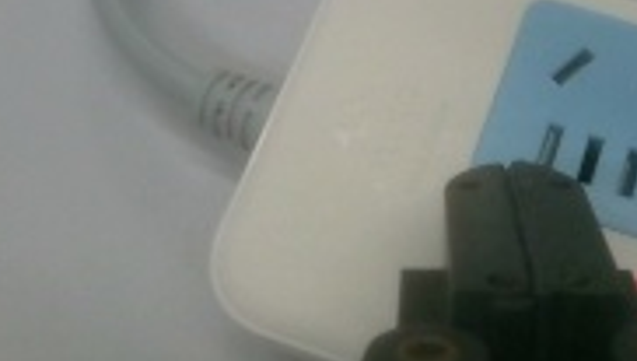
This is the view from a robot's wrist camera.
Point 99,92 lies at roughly 16.4cm from the camera.
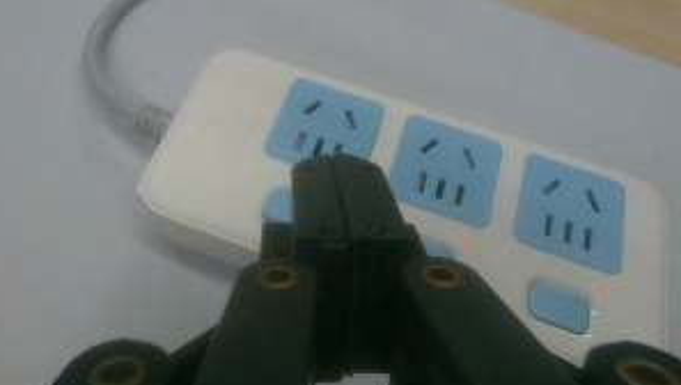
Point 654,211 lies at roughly 17.5cm from the camera.
